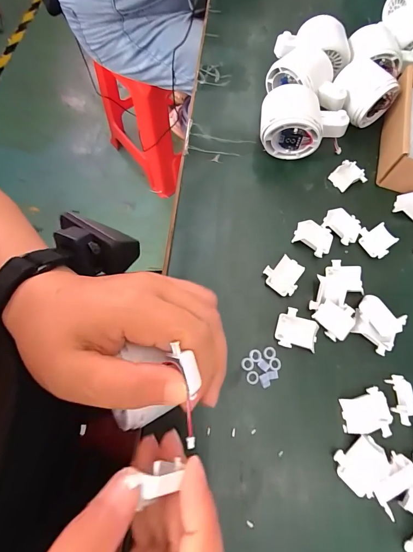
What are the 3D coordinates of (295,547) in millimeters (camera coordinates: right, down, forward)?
(59, 163, 235)

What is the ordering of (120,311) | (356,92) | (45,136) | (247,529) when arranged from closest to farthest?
(120,311), (247,529), (356,92), (45,136)

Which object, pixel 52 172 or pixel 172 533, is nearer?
pixel 172 533

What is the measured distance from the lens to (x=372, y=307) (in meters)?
0.258

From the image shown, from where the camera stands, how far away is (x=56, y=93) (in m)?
1.278

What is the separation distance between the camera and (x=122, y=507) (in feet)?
0.548

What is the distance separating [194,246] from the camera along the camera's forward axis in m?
0.286

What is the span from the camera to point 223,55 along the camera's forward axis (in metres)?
0.346

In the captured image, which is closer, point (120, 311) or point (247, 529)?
point (120, 311)

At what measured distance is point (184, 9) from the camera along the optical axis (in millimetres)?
550

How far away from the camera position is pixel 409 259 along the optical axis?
0.278m

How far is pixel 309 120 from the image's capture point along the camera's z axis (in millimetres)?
249

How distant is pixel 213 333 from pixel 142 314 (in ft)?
0.142

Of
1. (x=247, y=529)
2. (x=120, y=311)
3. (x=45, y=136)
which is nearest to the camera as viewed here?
(x=120, y=311)

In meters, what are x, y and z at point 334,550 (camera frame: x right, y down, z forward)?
(0.084, 0.165, 0.232)

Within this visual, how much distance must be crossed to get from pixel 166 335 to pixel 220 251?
12.0 cm

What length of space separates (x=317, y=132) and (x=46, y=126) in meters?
1.301

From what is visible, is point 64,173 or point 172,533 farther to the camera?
point 64,173

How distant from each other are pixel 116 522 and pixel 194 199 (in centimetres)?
22.1

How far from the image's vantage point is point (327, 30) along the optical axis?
281 millimetres

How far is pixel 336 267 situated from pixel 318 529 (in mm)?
175

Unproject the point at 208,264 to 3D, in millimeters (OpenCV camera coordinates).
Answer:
(5, -16, 282)

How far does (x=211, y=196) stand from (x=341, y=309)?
0.505 feet
